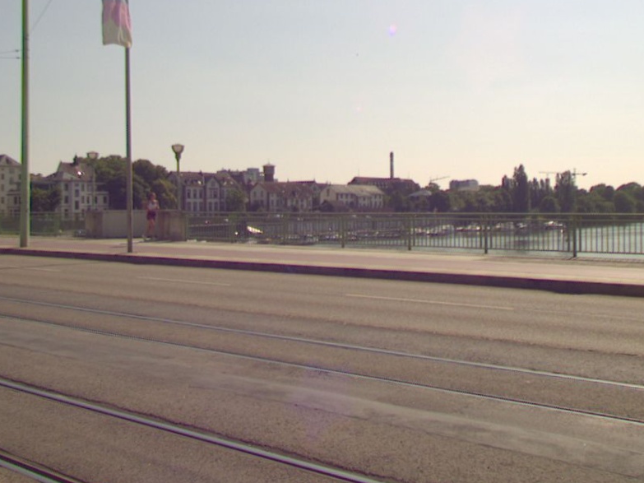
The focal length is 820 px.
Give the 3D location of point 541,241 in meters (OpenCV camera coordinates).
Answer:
(5.45, -0.02, 20.46)

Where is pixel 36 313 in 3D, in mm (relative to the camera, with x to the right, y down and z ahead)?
(-3748, 916, 10804)

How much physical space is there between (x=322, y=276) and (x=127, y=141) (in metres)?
8.75

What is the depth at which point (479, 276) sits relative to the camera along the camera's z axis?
1623 cm

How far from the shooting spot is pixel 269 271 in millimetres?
19701

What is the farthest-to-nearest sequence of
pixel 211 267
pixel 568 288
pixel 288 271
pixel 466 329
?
pixel 211 267 → pixel 288 271 → pixel 568 288 → pixel 466 329

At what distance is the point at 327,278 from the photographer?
18.4 meters

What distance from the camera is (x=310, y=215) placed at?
25.7 metres

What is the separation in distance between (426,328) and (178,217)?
20657 mm

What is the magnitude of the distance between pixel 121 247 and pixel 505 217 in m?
14.0

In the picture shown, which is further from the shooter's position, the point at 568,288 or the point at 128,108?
the point at 128,108

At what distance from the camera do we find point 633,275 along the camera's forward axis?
15.8 m

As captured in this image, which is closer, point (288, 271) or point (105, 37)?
point (288, 271)

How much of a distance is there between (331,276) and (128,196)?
8.49 m

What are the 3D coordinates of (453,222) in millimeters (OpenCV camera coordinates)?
(3571, -505, 22377)

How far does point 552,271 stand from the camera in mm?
16958

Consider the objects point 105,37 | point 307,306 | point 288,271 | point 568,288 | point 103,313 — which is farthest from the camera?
point 105,37

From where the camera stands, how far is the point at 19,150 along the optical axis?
2792cm

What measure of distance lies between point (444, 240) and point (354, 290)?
8.00 meters

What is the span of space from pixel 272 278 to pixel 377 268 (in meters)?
2.33

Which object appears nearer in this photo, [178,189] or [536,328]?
[536,328]

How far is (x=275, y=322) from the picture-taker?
9760 millimetres

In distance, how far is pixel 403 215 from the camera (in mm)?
23385
